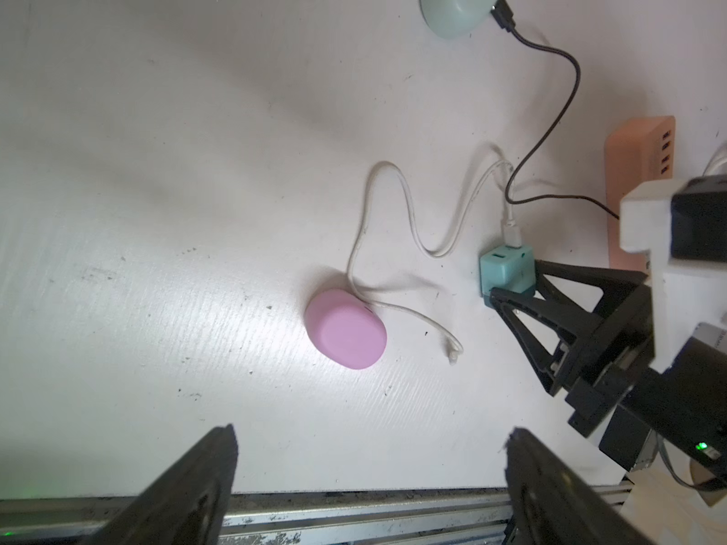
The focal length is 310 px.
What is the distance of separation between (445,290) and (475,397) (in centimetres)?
13.0

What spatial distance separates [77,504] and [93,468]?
24mm

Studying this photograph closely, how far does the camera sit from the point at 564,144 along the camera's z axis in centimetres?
25.9

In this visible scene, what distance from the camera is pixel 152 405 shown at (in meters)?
0.18

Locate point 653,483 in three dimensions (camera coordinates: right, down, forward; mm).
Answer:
(576, 391, 588)

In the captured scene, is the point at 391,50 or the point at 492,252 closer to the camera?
the point at 391,50

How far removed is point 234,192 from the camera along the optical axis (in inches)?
6.68

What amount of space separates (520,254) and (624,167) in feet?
0.45

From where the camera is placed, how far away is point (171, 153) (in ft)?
0.50

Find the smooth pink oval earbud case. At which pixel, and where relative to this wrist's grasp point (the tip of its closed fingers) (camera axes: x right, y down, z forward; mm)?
[345,329], offset (-14, -16, 100)

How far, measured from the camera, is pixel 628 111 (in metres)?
0.28

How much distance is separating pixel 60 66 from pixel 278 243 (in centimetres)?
11.5

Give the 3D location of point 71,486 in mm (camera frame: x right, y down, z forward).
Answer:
(-168, 115, 179)

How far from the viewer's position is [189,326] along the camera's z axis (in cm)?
18.0

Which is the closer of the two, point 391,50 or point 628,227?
point 628,227

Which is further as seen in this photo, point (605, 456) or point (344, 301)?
point (605, 456)

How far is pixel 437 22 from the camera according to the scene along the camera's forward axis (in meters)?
0.18

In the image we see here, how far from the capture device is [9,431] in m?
0.16
